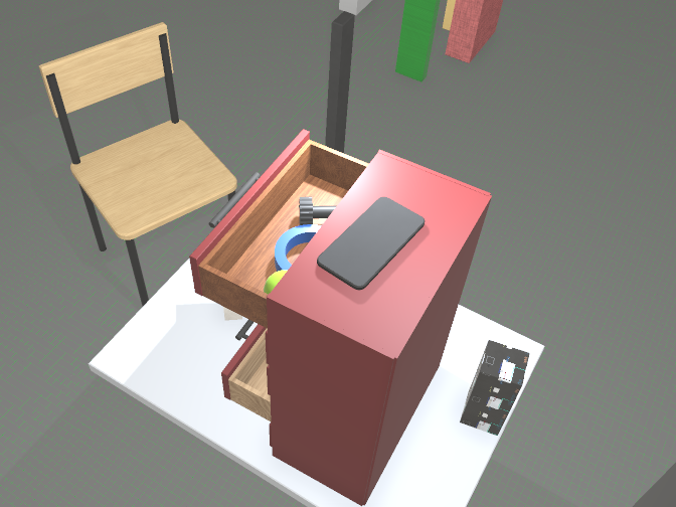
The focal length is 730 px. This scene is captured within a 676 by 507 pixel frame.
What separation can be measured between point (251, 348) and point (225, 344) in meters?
0.217

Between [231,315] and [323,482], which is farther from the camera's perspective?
[231,315]

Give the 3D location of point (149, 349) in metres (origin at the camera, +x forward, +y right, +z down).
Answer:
(1.424, -0.373, 0.190)

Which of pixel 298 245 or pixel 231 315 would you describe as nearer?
pixel 298 245

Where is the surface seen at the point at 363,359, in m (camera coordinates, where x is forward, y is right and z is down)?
(0.917, 0.032, 0.134)

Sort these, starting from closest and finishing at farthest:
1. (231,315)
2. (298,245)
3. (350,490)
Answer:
1. (298,245)
2. (350,490)
3. (231,315)

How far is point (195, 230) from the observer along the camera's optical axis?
2.879 meters

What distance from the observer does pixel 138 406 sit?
237.6cm

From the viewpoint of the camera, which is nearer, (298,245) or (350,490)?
(298,245)

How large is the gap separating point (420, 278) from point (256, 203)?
0.898ft

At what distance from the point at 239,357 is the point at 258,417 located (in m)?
0.189

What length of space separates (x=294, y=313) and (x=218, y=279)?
13.0 centimetres

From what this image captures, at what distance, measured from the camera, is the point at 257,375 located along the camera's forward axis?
1283 mm

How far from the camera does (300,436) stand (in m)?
1.178

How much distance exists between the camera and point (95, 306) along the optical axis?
2.621 m

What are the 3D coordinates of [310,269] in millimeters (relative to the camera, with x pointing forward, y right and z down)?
(964, -37, 21)

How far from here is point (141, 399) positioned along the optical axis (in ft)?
4.497

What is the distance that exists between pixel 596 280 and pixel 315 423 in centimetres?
200.0

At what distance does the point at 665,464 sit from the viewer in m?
2.359

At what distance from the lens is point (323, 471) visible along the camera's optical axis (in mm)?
1230

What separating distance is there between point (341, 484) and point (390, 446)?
0.105 meters

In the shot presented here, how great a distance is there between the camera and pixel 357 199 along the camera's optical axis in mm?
1051

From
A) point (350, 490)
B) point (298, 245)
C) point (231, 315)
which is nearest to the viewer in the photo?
point (298, 245)
